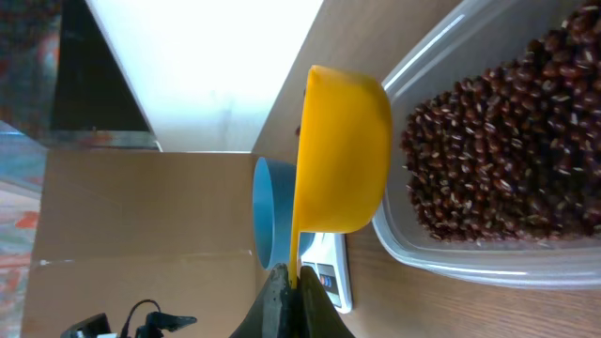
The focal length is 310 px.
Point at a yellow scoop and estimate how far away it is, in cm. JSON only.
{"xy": [343, 163], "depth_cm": 10.0}
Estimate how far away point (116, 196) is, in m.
1.116
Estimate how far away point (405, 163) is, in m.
0.211
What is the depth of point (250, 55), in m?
0.656
